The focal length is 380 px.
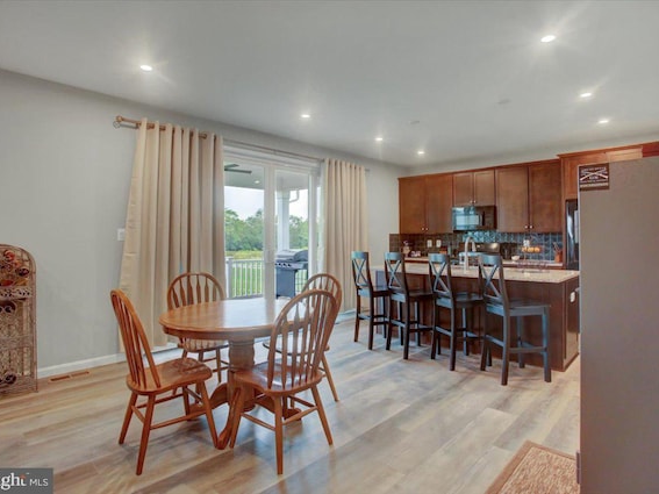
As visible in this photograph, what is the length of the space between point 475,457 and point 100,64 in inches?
150

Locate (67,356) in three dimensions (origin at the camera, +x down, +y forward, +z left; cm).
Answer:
(99, 353, 237)

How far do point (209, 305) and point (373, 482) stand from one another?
166cm

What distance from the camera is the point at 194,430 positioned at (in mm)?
2441

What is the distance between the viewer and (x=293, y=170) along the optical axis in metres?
5.42

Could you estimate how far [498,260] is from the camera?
10.1ft

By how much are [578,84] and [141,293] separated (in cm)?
453

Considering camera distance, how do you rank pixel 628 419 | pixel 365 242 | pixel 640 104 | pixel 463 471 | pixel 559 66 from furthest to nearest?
pixel 365 242 → pixel 640 104 → pixel 559 66 → pixel 463 471 → pixel 628 419

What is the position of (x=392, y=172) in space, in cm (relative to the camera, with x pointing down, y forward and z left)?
(-139, 697, -118)

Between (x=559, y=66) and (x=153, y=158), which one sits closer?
(x=559, y=66)

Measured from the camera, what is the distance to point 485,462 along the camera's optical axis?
2.02 m

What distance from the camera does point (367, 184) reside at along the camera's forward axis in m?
6.43

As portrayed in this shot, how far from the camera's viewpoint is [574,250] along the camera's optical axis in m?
4.88

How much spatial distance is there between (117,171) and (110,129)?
399 millimetres

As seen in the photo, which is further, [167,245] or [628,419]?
[167,245]

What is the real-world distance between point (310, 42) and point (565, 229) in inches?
169

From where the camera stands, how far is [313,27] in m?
2.48

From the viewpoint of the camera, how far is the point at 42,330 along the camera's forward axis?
3.41 metres

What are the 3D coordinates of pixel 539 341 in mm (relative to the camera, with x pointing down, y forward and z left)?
(883, 3452, -1976)

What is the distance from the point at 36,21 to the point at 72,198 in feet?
5.05

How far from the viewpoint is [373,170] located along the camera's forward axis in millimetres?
6555

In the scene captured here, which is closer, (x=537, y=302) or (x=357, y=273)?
(x=537, y=302)

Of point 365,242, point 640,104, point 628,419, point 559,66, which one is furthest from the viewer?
point 365,242
